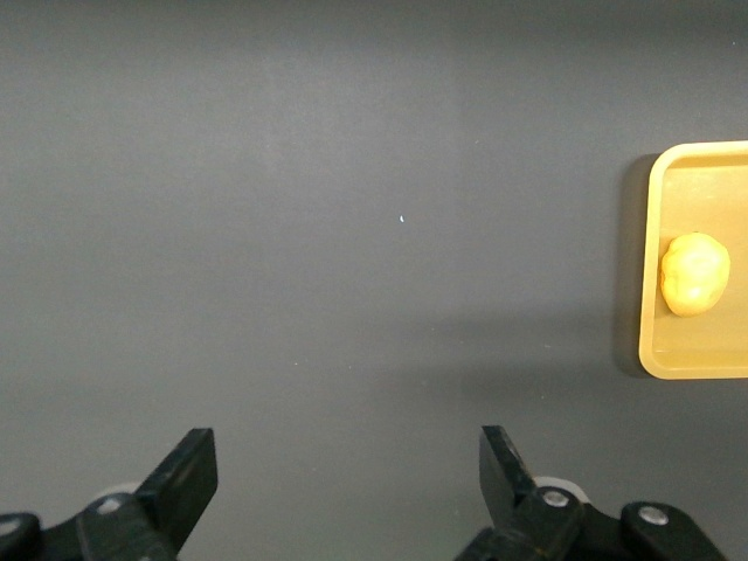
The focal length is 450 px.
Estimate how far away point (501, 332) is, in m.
0.540
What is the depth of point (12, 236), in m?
0.543
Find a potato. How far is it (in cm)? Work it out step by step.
Position in the image: (695, 274)
Edge pixels: (695, 233), (695, 314)
Span in the image = 314 - 233 = 81 px
True span ≈ 8.6 cm
Depth = focal length * true span / span in the image = 450 * 8.6 / 81 = 47.8 cm
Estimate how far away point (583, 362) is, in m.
0.542
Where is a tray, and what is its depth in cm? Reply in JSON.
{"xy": [649, 282], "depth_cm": 49.8}
